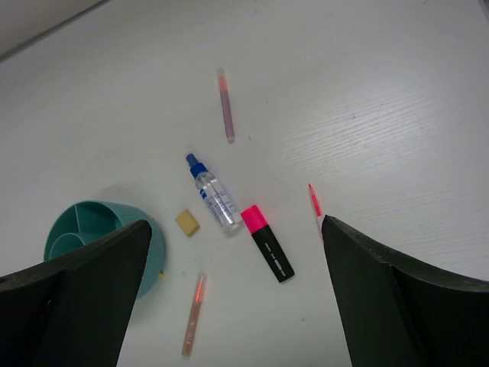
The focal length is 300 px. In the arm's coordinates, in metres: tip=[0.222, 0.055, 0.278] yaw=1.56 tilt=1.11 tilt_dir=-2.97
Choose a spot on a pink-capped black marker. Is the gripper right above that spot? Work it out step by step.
Pink-capped black marker: at (260, 231)
Where the gripper would land: (311, 237)
Offset right in the picture: about -0.063 m
Offset up in the picture: about 0.008 m
Picture right, in the arm's axes = (cos(yaw), sin(yaw)) = (cos(1.56), sin(1.56)) = (0.011, 1.000)
Picture up, in the arm's axes = (-sin(yaw), cos(yaw)) = (-1.000, 0.011)
Move = offset right * picture right + offset up * picture up = -0.063 * (0.011, 1.000) + 0.008 * (-1.000, 0.011) = (-0.009, -0.063) m
Target = tip + move = (0.222, 0.055) + (-0.009, -0.063) = (0.213, -0.008) m
Length of the move = sqrt((-0.009)^2 + (-0.063)^2) = 0.064 m
Lined up (within 0.02 m)? 0.064 >= 0.02, so no
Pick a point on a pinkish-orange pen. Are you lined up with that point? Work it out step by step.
Pinkish-orange pen: at (201, 280)
Where the gripper would land: (311, 237)
Offset right in the picture: about -0.158 m
Offset up in the picture: about -0.059 m
Picture right, in the arm's axes = (cos(yaw), sin(yaw)) = (cos(1.56), sin(1.56)) = (0.011, 1.000)
Picture up, in the arm's axes = (-sin(yaw), cos(yaw)) = (-1.000, 0.011)
Move = offset right * picture right + offset up * picture up = -0.158 * (0.011, 1.000) + (-0.059) * (-1.000, 0.011) = (0.057, -0.159) m
Target = tip + move = (0.222, 0.055) + (0.057, -0.159) = (0.279, -0.104) m
Length of the move = sqrt(0.057^2 + (-0.159)^2) = 0.169 m
Lined up (within 0.02 m)? 0.169 >= 0.02, so no
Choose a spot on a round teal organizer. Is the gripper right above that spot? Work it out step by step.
Round teal organizer: at (87, 221)
Where the gripper would land: (311, 237)
Offset right in the picture: about -0.290 m
Offset up in the picture: about 0.024 m
Picture right, in the arm's axes = (cos(yaw), sin(yaw)) = (cos(1.56), sin(1.56)) = (0.011, 1.000)
Picture up, in the arm's axes = (-sin(yaw), cos(yaw)) = (-1.000, 0.011)
Move = offset right * picture right + offset up * picture up = -0.290 * (0.011, 1.000) + 0.024 * (-1.000, 0.011) = (-0.027, -0.290) m
Target = tip + move = (0.222, 0.055) + (-0.027, -0.290) = (0.195, -0.235) m
Length of the move = sqrt((-0.027)^2 + (-0.290)^2) = 0.291 m
Lined up (within 0.02 m)? 0.291 >= 0.02, so no
